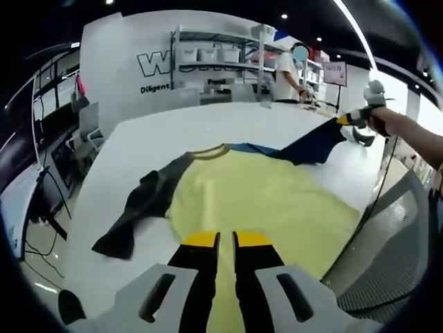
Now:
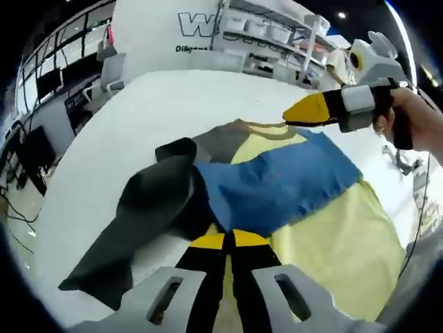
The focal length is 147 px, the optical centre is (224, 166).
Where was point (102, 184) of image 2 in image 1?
[112, 205]
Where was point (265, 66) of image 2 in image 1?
[224, 88]
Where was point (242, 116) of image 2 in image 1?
[191, 149]
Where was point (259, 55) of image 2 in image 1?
[217, 79]
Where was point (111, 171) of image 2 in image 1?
[116, 198]
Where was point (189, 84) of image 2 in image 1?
[155, 130]
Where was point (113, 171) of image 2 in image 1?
[118, 197]
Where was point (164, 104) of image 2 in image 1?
[139, 151]
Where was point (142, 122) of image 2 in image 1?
[128, 167]
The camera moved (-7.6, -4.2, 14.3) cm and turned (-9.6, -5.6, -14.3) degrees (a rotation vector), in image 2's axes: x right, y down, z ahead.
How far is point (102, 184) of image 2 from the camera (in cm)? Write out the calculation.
Same point in image 1: (112, 205)
Lens distortion: too large to triangulate
Depth ≈ 14.3 cm
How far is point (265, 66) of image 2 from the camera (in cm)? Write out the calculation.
Same point in image 1: (224, 88)
Lens distortion: too large to triangulate
Depth ≈ 194.8 cm
